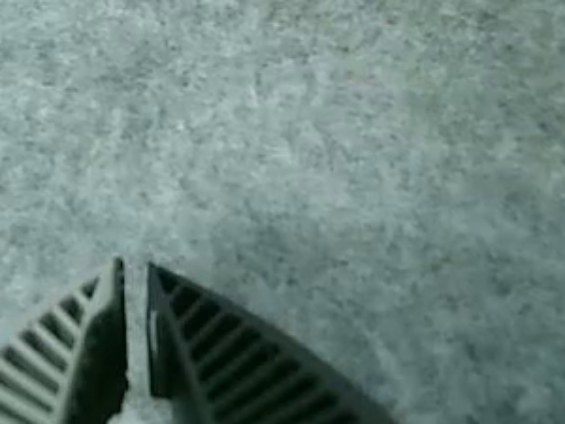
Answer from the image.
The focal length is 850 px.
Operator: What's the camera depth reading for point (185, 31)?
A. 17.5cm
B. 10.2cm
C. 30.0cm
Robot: A
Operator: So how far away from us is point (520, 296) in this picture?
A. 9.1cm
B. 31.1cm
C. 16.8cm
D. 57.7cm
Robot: C
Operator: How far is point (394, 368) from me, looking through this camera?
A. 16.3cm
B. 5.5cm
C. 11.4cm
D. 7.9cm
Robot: A
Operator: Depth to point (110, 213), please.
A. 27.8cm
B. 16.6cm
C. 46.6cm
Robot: B
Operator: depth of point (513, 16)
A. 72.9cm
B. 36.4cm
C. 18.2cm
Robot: C
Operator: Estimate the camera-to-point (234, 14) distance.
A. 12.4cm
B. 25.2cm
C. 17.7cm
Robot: C
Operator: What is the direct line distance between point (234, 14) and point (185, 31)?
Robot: 1.1cm
